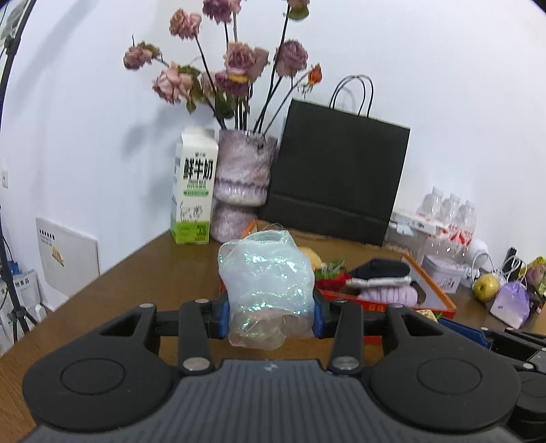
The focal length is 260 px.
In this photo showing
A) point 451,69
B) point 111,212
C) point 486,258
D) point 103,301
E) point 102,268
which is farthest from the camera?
point 102,268

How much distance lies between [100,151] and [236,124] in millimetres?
496

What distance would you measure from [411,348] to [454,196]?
25.82 inches

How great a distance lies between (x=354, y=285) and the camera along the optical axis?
0.371 metres

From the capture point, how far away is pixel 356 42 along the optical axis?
48.6 cm

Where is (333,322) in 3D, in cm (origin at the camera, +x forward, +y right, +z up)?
(10.1, 2.6, -4.0)

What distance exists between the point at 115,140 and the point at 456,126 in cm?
96.2

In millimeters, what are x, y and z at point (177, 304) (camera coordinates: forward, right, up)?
(316, -127, -103)

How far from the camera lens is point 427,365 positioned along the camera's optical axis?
5.2 centimetres

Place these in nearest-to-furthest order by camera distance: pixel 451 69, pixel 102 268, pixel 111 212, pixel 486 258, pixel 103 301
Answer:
1. pixel 103 301
2. pixel 451 69
3. pixel 486 258
4. pixel 111 212
5. pixel 102 268

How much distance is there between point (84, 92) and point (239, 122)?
61.6 centimetres

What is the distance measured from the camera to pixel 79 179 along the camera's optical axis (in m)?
0.672

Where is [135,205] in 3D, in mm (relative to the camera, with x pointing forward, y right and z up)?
(672, -400, 63)

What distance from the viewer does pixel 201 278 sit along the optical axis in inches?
15.49

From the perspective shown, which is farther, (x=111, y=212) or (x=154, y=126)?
(x=111, y=212)

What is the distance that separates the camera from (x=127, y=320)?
0.265 ft

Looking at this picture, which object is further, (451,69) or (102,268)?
(102,268)

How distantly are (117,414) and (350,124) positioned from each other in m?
0.520

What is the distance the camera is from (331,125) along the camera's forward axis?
0.462 meters

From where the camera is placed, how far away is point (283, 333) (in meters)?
0.118

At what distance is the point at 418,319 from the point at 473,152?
27.83 inches

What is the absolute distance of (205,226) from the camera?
1.684ft

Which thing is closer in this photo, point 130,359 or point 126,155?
point 130,359
